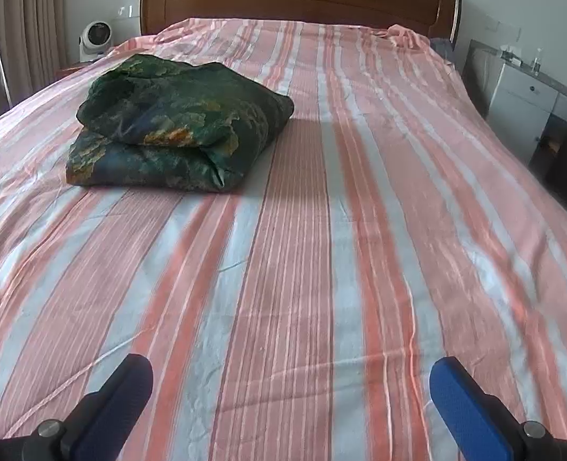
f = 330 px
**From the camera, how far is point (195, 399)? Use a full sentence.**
From the lens, point (195, 399) is about 20.2cm away.

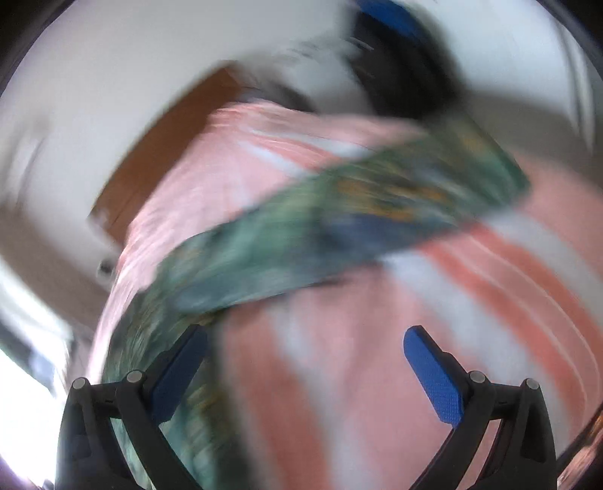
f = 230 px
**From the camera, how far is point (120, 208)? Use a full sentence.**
From the lens, point (120, 208) is about 156.9cm away.

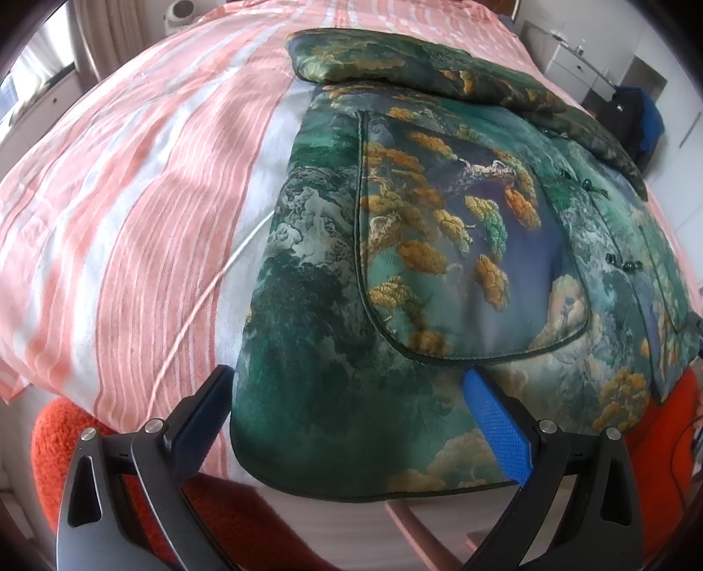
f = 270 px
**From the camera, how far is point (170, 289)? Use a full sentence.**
From the lens, point (170, 289) is about 11.7cm away.

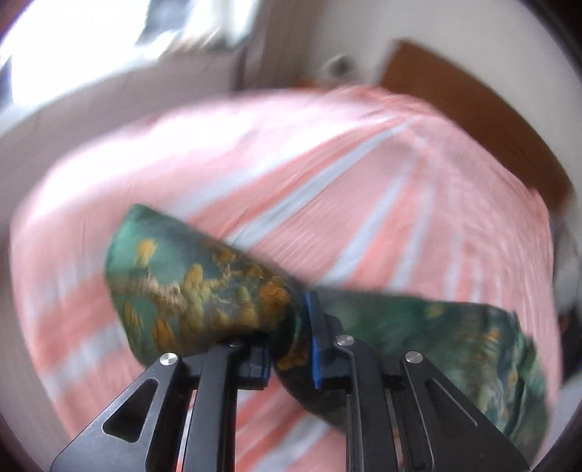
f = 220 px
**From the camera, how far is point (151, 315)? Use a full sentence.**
From the lens, point (151, 315) is about 9.1cm away.

